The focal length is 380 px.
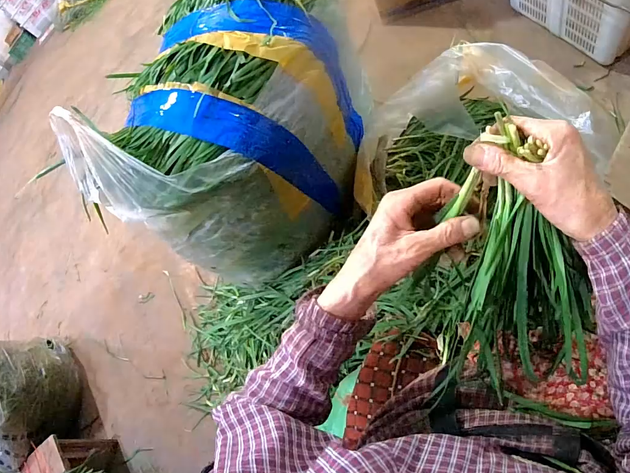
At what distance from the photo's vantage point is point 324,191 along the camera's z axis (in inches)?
26.28

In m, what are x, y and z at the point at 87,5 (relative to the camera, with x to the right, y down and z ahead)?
(-2.316, -2.060, 2.572)

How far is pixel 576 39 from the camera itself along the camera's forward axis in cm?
74.5

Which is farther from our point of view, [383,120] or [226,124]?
[383,120]

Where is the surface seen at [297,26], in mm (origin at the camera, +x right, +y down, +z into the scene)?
(-36, -302, 487)

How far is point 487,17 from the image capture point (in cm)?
94.3

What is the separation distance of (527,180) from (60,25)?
420.3 centimetres

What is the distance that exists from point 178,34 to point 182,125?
0.217 metres

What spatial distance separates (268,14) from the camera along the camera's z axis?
46.1 centimetres

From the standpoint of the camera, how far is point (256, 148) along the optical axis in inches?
18.80

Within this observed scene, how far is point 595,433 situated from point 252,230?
569 millimetres

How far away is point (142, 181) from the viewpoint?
1.404 feet

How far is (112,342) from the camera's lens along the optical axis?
1.111 m

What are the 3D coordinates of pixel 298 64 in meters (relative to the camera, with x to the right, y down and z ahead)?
(-0.030, -0.235, 0.479)

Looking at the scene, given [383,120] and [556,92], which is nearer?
[556,92]

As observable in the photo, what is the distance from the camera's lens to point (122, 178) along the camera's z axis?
424 millimetres

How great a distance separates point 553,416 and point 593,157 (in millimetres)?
403

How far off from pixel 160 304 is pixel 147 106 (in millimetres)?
709

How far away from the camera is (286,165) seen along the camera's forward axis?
53.8 centimetres

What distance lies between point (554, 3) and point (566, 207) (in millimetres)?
916
